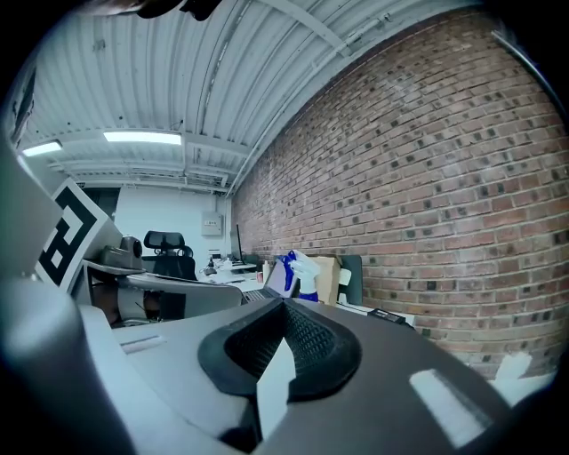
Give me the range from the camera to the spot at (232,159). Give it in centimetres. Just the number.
217.0

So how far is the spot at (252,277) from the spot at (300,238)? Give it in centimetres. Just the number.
66.9

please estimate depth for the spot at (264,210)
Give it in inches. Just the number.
63.3

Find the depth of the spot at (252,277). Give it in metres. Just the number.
1.314

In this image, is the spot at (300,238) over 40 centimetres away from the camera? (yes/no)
Yes

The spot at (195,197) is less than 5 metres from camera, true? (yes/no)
Yes

